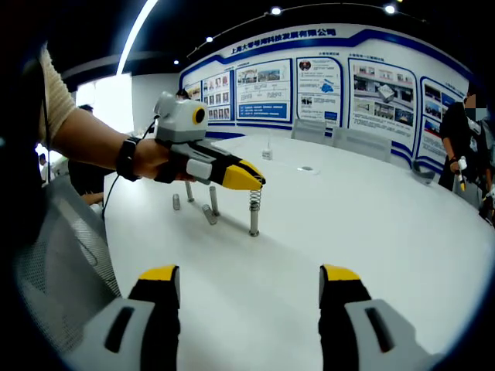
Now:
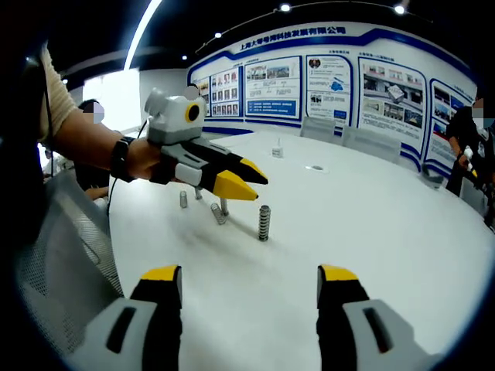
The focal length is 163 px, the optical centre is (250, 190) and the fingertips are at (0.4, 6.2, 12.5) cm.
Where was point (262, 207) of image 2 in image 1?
[253, 206]
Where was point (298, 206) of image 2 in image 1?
[291, 206]
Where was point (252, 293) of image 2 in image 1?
[248, 290]
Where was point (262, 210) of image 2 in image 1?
[253, 209]
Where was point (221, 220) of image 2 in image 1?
[213, 220]
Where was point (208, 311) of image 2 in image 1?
[204, 309]
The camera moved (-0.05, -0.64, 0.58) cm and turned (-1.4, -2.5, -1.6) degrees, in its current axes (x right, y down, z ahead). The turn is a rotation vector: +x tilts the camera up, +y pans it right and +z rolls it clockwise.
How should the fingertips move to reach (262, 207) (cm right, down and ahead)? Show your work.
Match in image 1: (253, 206)
Lens distortion: small
Corrected for the turn = (253, 206) rotated by (1.4, 2.5, 1.6) degrees = (260, 202)
Shift in y = 202 - 207 = -5 px, too small to triangulate
Depth: about 21.9 cm
Right of the camera = (x - centre x) * depth / focal length = (262 - 250) * 21.9 / 163 = 1.6 cm
Down from the camera = (y - centre y) * depth / focal length = (207 - 190) * 21.9 / 163 = 2.3 cm
Offset = (right, down, depth) - fingertips = (1.6, 2.3, 21.9) - (0.4, 6.2, 12.5) = (1.2, -3.9, 9.4) cm
Is that point where the fingertips would close? no
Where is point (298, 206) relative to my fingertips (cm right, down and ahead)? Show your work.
Match in image 1: (291, 206)
Lens distortion: small
Corrected for the turn = (291, 206) rotated by (1.4, 2.5, 1.6) degrees = (298, 203)
Shift in y = 203 - 206 = -3 px, too small to triangulate
Depth: about 31.9 cm
Right of the camera: about 9.9 cm
Down from the camera: about 3.2 cm
Offset = (right, down, depth) - fingertips = (9.9, 3.2, 31.9) - (0.4, 6.2, 12.5) = (9.5, -3.0, 19.4) cm
Is that point where the fingertips would close? no
